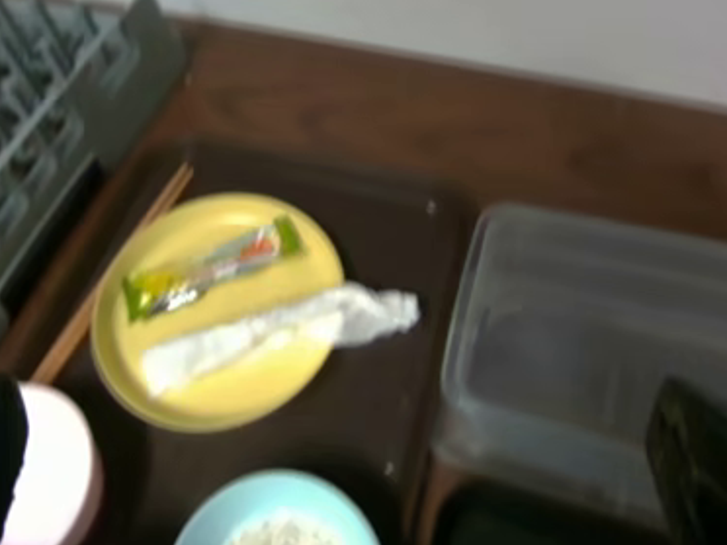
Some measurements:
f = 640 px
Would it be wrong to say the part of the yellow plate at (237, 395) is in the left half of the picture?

No.

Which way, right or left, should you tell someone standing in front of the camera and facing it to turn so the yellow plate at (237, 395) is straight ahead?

Right.

